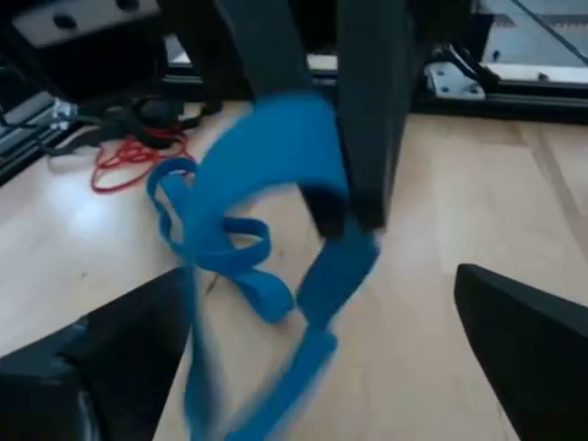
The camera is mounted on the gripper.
**Question:** Tell me how far into the scene the spot at 194,80 sits, measured from the camera.
**Answer:** Roughly 19.4 in.

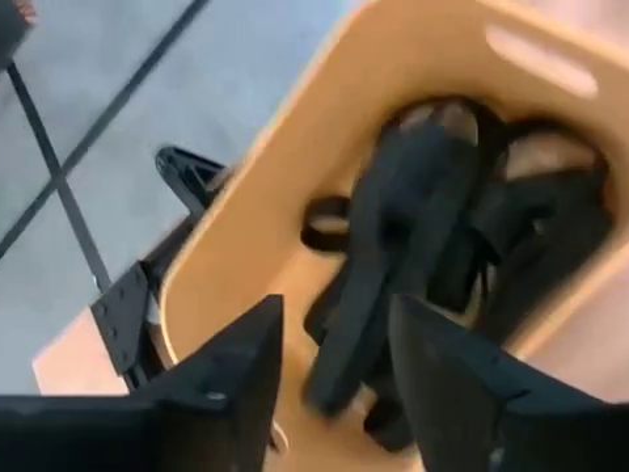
**Question:** Tell me how far into the scene the spot at 68,206 sits, measured from the camera.
**Answer:** Roughly 65.4 in.

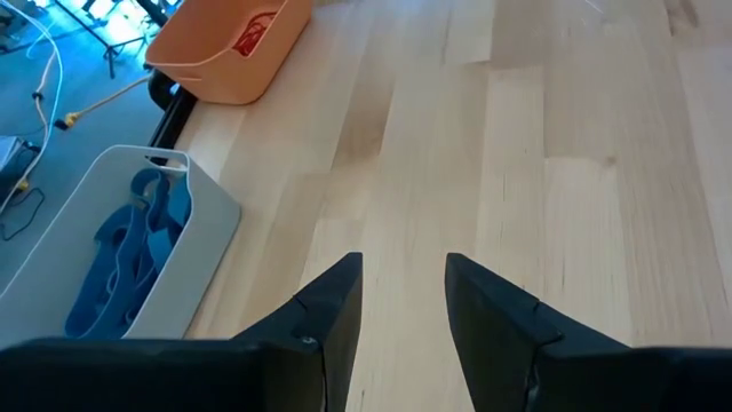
**Question:** Tell me how far into the scene the spot at 313,311 sits, measured from the camera.
**Answer:** Roughly 2.8 in.

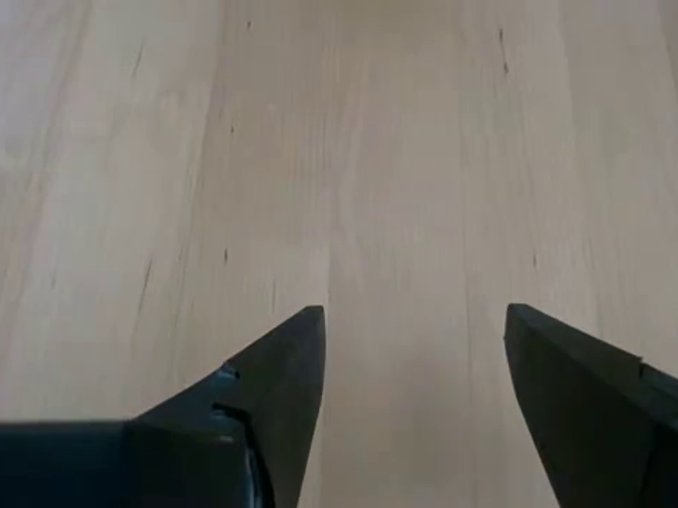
**Question:** Tell me how far into the scene the spot at 431,369 sits, measured from the camera.
**Answer:** Roughly 5.7 in.

